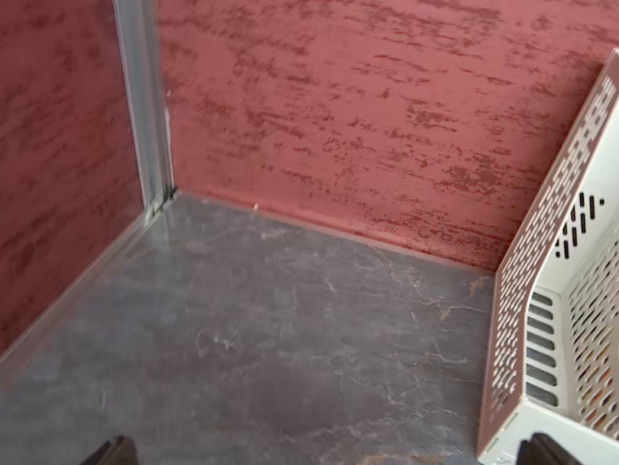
Prompt: Tell me how far into the scene the point at [444, 144] sits, measured from the camera. In cm, please. Round it.
Response: 48 cm

Prompt: From the point at [345, 398], how far is the point at [575, 241], in cm? Round it.
Response: 32 cm

Prompt: Estimate the distance that separates the point at [523, 230] and the point at [29, 362]. In cm, please. Round it.
Response: 52 cm

Prompt: In this image, is the point at [345, 398] over 80 cm away from the camera?
Response: No

Prompt: For this photo, is the point at [575, 241] or the point at [29, 362] closer to the camera?
Response: The point at [29, 362]

